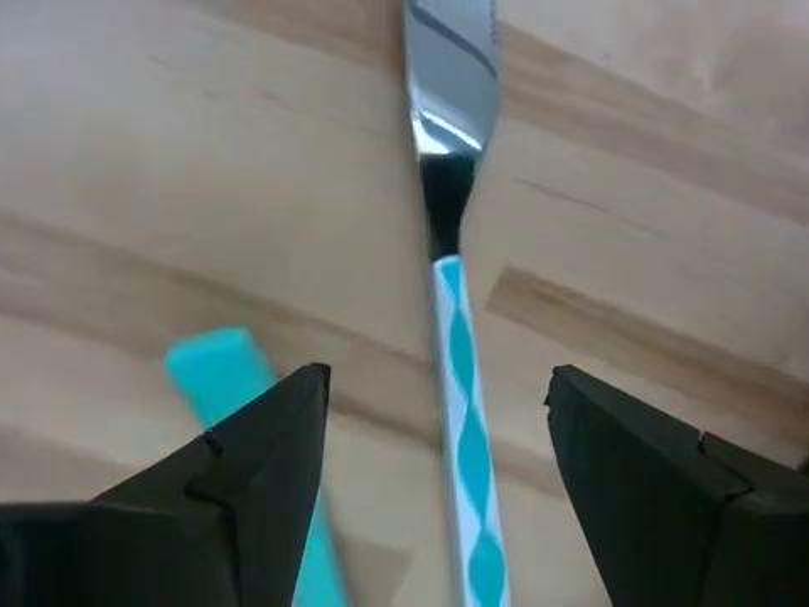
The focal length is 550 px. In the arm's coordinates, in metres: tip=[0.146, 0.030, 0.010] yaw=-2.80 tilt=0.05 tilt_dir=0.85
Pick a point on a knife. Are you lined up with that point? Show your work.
Knife: at (455, 321)
Going straight down, the gripper lands at: (448, 352)
Error right in the image ~ 0.002 m
Error up in the image ~ 0.008 m
Image right, in the arm's axes = (cos(yaw), sin(yaw)) = (cos(-2.80), sin(-2.80)) = (-0.942, -0.335)
Image up, in the arm's axes = (-sin(yaw), cos(yaw)) = (0.335, -0.942)
Move = error right * image right + error up * image up = 0.002 * (-0.942, -0.335) + 0.008 * (0.335, -0.942) = (0.001, -0.008) m
New position = tip + move = (0.146, 0.030) + (0.001, -0.008) = (0.147, 0.022) m
Distance to move = sqrt(0.001**2 + (-0.008)**2) = 0.008 m
Lined up (within 0.02 m)? 0.008 < 0.02, so yes
